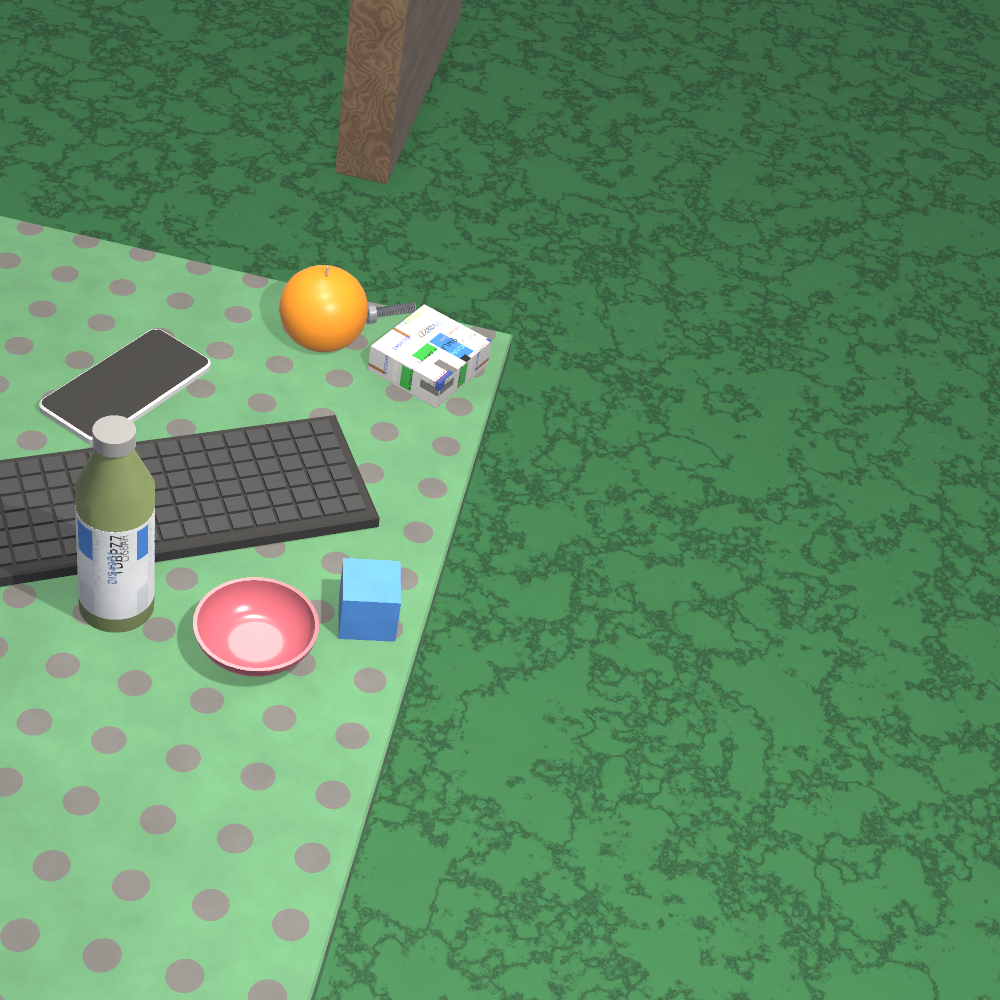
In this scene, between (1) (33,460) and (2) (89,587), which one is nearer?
(2) (89,587)

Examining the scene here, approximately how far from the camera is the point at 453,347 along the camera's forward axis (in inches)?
63.12

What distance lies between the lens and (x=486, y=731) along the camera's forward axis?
7.582ft

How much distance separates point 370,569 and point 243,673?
5.18 inches

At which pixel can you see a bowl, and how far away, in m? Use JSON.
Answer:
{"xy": [255, 626], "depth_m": 1.367}

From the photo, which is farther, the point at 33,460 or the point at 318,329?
the point at 318,329

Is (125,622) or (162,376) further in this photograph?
(162,376)

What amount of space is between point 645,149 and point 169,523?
214.7cm

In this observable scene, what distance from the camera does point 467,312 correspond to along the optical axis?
2.938m

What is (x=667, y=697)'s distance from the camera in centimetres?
239.7

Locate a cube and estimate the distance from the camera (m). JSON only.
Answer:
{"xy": [369, 599], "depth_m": 1.349}

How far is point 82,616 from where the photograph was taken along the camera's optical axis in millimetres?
1353

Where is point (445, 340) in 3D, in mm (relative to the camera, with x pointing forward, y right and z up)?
(1609, -50, 145)

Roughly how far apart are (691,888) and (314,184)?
152.3cm

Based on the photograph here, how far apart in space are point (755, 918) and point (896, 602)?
0.621 meters

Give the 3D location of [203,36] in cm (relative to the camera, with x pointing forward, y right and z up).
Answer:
(344.3, -57.7, 90.2)

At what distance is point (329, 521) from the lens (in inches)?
56.91

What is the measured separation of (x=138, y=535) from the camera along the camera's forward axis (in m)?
1.286

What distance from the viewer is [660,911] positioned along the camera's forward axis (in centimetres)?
215.0
